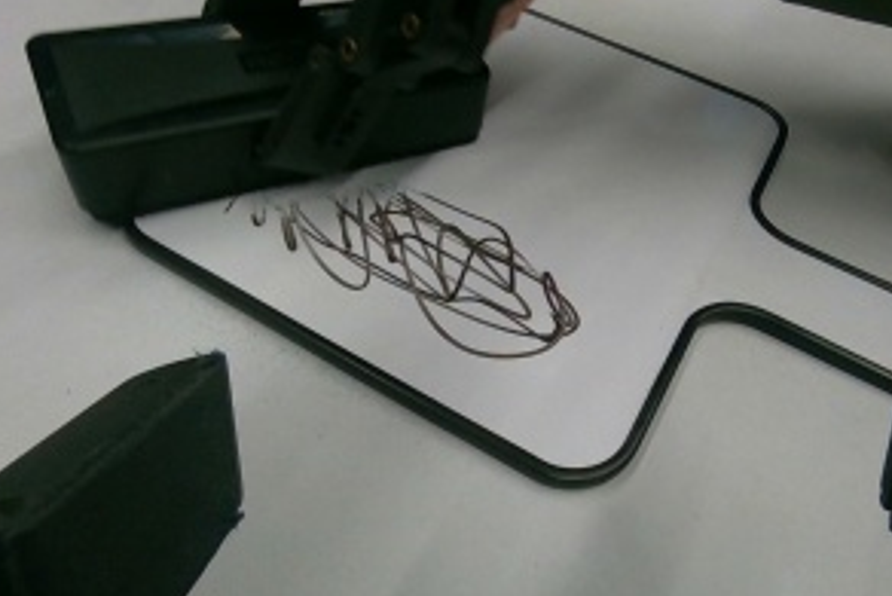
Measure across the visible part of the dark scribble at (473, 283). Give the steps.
True size ≈ 8.6 cm
Endpoints: (321, 202), (566, 334)
Size in pixels = sqrt((566 - 321)^2 + (334 - 202)^2) = 278 px
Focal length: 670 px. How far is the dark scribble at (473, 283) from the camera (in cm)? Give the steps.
Distance from the camera = focal length * true size / size in pixels = 670 * 8.6 / 278 = 20.7 cm
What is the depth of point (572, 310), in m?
0.191
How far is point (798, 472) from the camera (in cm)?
16.9
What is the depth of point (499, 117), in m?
0.247
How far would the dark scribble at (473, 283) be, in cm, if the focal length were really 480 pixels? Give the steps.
Distance from the camera = focal length * true size / size in pixels = 480 * 8.6 / 278 = 14.8 cm
